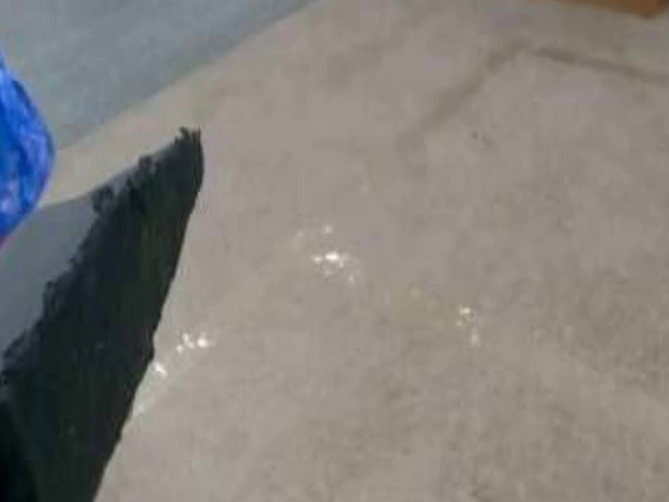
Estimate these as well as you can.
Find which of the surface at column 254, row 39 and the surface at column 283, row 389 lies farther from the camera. The surface at column 254, row 39.
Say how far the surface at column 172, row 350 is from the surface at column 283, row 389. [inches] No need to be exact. 6 inches.
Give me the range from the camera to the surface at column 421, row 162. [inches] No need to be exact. 42 inches.
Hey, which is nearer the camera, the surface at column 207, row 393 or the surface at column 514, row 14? The surface at column 207, row 393.
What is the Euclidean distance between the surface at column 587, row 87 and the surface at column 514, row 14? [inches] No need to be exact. 12 inches.
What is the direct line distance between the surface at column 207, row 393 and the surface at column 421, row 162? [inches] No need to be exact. 17 inches.
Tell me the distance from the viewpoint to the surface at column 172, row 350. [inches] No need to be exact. 34 inches.
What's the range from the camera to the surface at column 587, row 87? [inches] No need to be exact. 46 inches.
